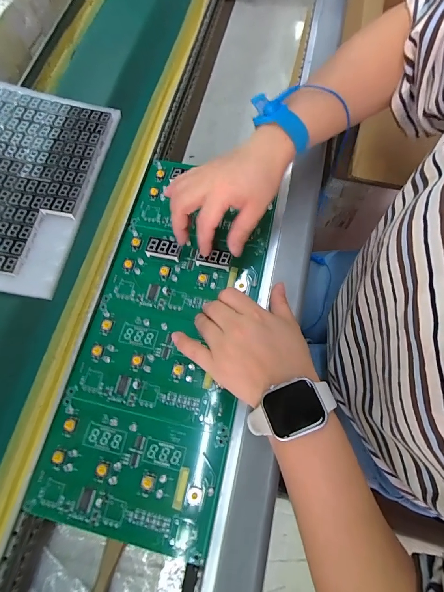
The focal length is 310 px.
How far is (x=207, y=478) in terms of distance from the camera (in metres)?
0.282

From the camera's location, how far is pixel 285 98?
0.295 metres

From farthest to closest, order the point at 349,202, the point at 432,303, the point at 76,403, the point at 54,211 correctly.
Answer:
the point at 349,202
the point at 54,211
the point at 76,403
the point at 432,303

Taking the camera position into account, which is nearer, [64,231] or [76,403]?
[76,403]

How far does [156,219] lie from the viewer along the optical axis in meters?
0.380

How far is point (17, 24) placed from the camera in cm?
46.5

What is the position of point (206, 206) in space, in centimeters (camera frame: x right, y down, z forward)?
(-1.5, -8.6, 30.0)

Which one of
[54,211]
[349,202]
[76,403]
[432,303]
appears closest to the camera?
[432,303]

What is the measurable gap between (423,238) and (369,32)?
9.17 inches

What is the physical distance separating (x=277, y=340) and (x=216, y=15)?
60.4cm

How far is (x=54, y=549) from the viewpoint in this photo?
0.331 metres

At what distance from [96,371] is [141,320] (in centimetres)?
6.8

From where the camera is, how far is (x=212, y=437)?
0.966 ft

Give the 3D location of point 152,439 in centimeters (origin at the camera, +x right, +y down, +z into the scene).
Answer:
(-6.6, 13.7, 29.7)

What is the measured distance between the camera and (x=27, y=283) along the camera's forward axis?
0.336 m

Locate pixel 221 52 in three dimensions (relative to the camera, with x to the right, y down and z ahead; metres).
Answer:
(0.000, -0.475, 0.607)

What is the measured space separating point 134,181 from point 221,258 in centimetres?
15.9

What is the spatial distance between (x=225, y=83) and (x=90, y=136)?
0.320 metres

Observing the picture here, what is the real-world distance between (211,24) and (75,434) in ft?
2.134

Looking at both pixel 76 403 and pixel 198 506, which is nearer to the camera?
pixel 198 506

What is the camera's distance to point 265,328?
0.850 feet

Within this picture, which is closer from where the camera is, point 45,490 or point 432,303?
point 432,303

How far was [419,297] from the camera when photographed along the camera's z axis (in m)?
0.227
